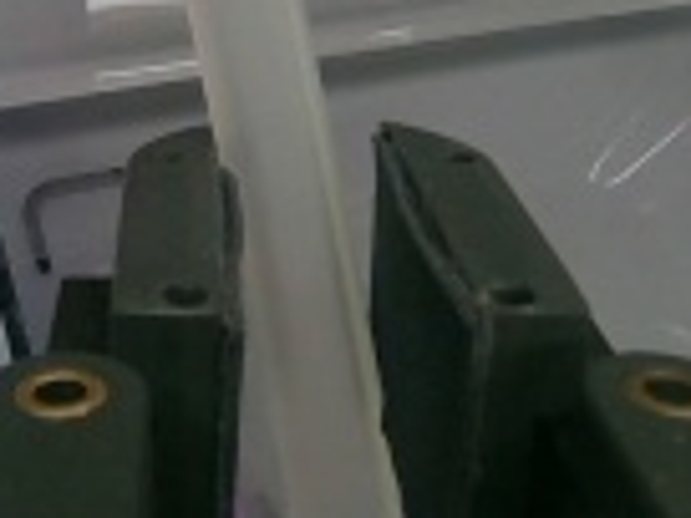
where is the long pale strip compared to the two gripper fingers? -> the pale strip is between the two gripper fingers.
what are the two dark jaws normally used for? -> gripping and holding things
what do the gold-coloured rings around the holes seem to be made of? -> metal, maybe brass
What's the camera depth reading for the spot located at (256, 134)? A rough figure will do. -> From the lens, the spot located at (256, 134) is about 10 cm away.
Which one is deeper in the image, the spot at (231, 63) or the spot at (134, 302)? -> In this photo, of the spot at (134, 302) and the spot at (231, 63), the more distant one is the spot at (231, 63).
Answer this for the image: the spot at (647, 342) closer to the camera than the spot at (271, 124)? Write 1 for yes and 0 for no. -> 0
